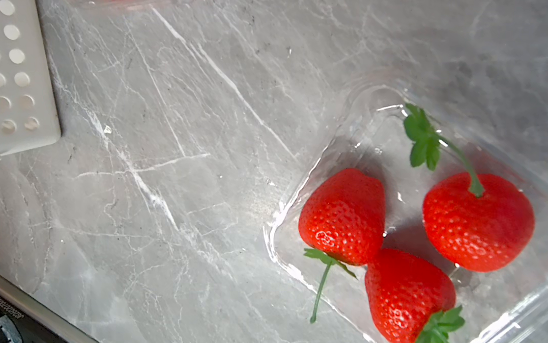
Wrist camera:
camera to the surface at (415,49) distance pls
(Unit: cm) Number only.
15.1

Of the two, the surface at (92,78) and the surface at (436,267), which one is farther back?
surface at (92,78)

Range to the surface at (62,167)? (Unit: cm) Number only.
29.4

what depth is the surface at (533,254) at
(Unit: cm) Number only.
14.6

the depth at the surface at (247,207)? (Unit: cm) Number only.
21.5

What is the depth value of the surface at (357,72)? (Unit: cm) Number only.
16.5

